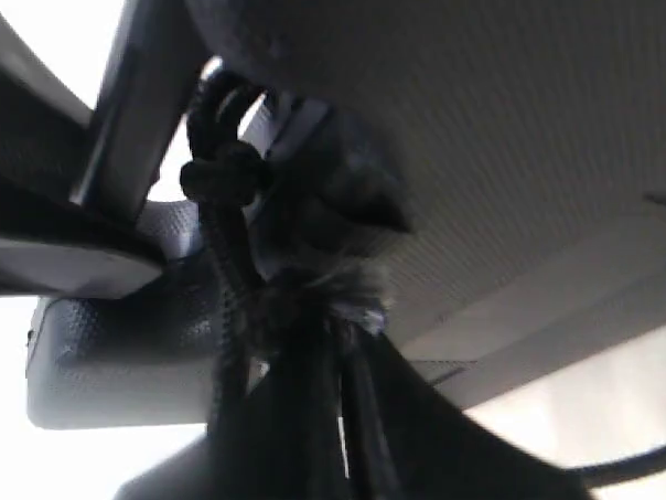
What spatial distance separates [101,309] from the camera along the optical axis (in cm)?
15.1

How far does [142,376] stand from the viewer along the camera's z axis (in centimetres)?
16.3

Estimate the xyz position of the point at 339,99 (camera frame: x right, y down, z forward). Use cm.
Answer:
(0.1, -2.4, 8.6)

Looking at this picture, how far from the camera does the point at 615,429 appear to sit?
0.759 ft

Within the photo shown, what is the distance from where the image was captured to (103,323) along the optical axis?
0.150 meters

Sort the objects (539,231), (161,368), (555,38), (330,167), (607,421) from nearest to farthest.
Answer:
1. (555,38)
2. (330,167)
3. (539,231)
4. (161,368)
5. (607,421)

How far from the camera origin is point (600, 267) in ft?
0.503

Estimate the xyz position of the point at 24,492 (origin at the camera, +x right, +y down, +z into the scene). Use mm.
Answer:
(-206, 162, 373)

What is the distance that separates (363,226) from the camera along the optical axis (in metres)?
0.113

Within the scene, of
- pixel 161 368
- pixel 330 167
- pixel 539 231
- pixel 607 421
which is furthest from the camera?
pixel 607 421

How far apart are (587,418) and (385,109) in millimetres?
209

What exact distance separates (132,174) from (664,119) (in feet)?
0.339

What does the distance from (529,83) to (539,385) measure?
0.697ft

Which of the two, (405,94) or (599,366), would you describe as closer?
(405,94)

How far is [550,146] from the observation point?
0.333 feet

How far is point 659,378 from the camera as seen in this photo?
219 millimetres

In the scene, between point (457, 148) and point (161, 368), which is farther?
point (161, 368)

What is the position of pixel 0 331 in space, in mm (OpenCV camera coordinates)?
(-237, 58, 395)

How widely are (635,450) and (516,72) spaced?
0.651 ft

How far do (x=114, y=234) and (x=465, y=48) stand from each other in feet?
0.288

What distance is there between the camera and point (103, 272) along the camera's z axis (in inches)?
5.24

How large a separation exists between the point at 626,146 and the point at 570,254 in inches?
1.72
